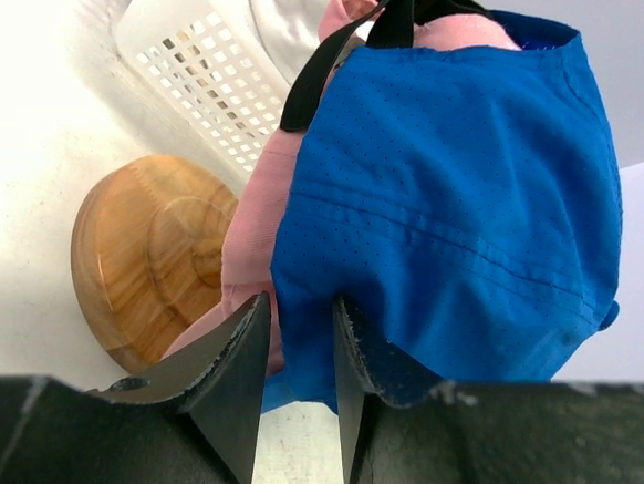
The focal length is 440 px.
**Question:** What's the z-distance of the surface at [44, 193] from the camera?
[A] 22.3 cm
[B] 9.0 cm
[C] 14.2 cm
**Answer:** A

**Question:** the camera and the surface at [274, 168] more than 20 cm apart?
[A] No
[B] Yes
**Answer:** A

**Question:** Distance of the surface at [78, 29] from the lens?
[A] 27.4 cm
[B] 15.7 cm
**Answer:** A

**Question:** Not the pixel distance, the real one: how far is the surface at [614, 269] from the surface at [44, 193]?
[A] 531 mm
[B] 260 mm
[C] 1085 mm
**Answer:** B

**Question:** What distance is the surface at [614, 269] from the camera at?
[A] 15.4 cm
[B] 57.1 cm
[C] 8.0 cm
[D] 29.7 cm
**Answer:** A

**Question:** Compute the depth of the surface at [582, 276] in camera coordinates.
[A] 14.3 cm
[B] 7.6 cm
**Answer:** A

